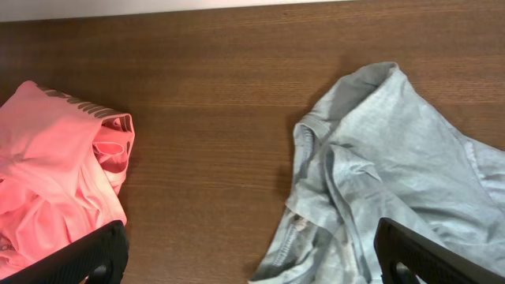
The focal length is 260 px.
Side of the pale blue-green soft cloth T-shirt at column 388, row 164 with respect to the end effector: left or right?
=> Right.
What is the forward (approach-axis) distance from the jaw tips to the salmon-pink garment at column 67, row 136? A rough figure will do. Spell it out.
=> Nineteen centimetres.
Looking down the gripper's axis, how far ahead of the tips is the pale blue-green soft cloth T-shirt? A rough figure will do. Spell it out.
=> Seventeen centimetres.
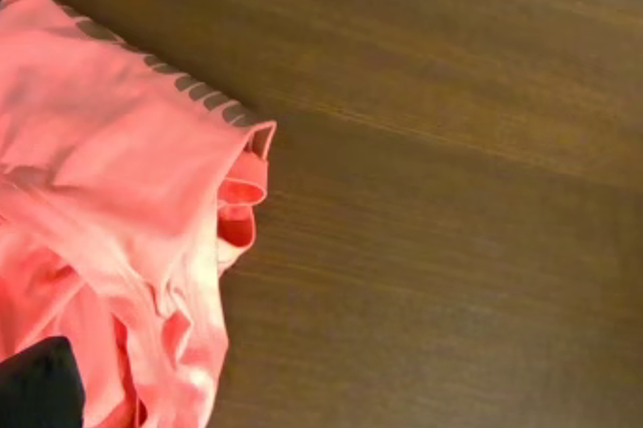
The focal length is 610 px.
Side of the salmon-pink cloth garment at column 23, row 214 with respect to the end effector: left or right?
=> Left.
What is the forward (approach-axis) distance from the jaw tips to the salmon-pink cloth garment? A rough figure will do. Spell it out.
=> Seventeen centimetres.
